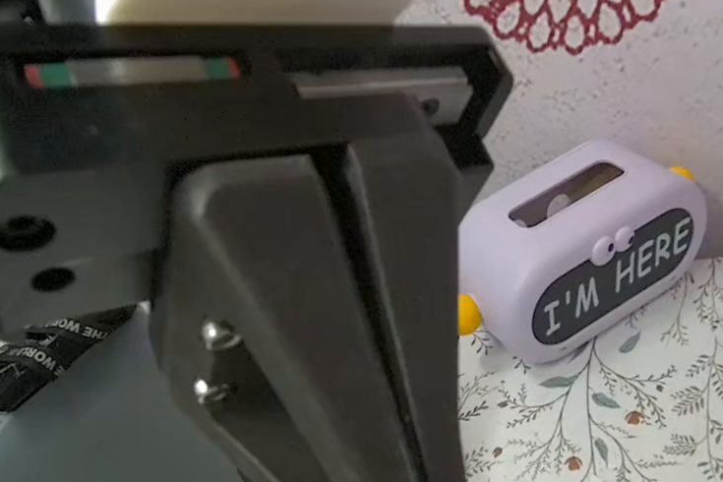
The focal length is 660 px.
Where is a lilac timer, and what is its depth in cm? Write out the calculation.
Location: (582, 239)
Opposite edges: (532, 172), (615, 323)
Span in pixels = sqrt((615 - 532)^2 + (323 - 172)^2) = 172 px
True span: about 13.3 cm
Distance = focal length * true span / span in pixels = 660 * 13.3 / 172 = 51.0 cm
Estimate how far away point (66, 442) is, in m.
0.64
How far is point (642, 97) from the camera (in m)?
0.57
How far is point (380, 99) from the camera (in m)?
0.11
